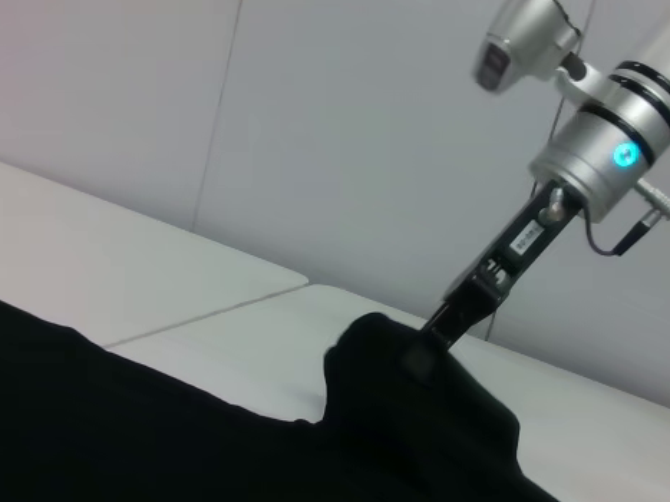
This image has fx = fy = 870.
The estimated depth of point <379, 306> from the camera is 89.2 centimeters.
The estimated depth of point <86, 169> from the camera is 101.5 centimeters.
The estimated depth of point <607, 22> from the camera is 80.6 centimeters.
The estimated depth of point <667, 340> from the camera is 82.3 centimeters.
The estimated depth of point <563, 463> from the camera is 61.9 centimeters.
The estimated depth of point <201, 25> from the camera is 94.0 centimeters.
